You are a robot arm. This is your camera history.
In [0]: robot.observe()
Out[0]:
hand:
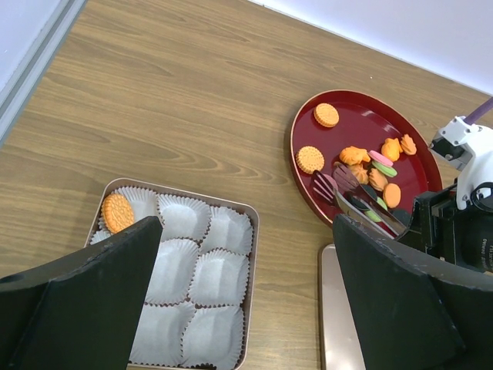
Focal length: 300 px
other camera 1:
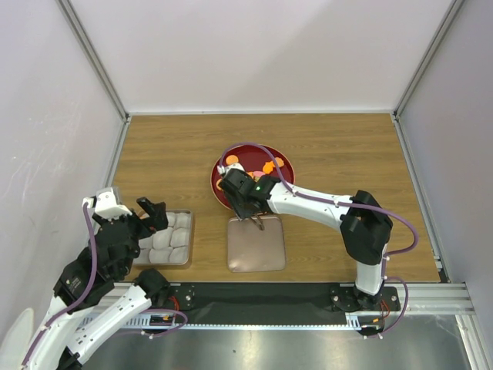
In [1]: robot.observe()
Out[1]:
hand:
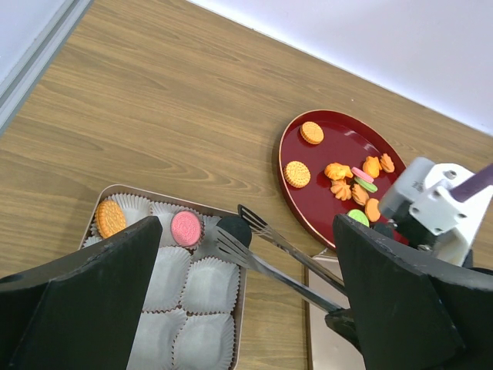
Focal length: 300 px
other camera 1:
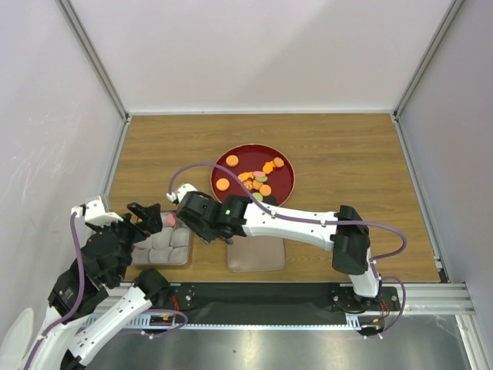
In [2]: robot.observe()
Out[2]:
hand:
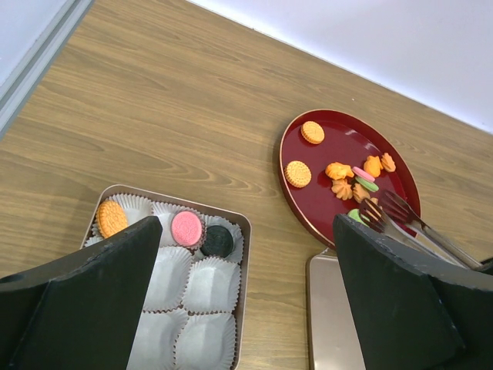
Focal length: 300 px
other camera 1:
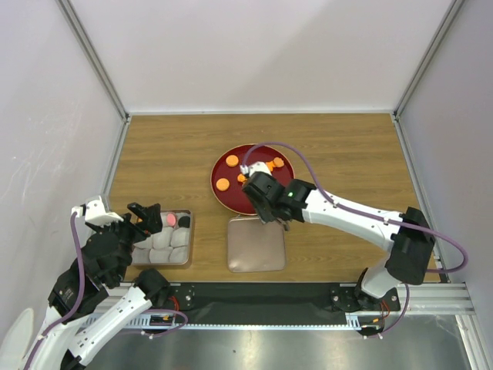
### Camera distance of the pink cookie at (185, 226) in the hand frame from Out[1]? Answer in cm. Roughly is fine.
around 37 centimeters

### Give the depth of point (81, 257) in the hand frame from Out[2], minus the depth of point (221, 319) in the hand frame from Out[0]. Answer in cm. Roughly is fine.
-24 centimeters

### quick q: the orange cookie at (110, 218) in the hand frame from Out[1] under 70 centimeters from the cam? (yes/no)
yes

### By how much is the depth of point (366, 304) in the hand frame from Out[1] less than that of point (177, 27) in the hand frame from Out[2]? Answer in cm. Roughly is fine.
46 centimeters

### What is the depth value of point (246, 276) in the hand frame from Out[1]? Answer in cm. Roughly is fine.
around 41 centimeters

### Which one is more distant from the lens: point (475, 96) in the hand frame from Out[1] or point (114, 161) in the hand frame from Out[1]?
point (475, 96) in the hand frame from Out[1]

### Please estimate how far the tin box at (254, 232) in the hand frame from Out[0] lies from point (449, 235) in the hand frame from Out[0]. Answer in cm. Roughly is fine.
around 21 centimeters

